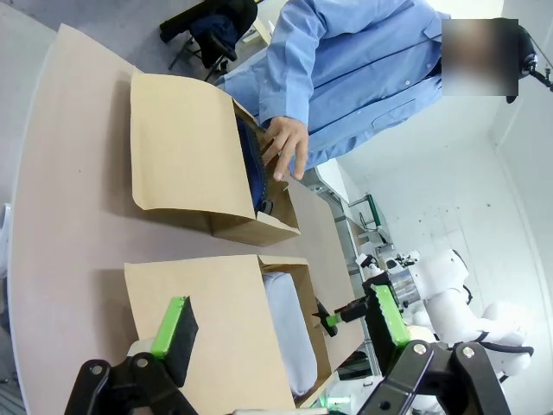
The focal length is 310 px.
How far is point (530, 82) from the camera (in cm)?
212.1
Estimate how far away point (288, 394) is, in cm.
37.2
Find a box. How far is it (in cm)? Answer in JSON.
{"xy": [188, 168], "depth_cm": 39.5}
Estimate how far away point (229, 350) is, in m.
0.33
